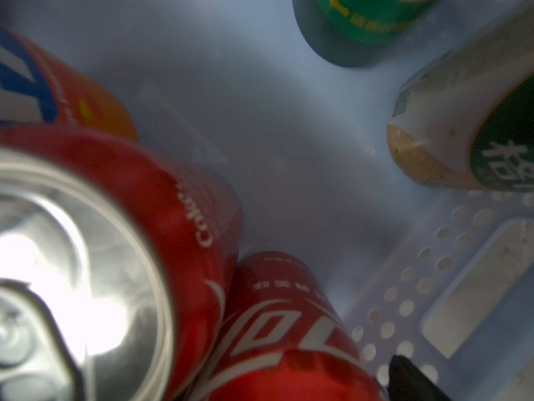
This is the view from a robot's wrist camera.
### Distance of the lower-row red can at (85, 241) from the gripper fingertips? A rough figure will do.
The gap is 8 centimeters.

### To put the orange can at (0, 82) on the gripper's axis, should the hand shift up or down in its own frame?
Shift up.

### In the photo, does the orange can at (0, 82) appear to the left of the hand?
yep

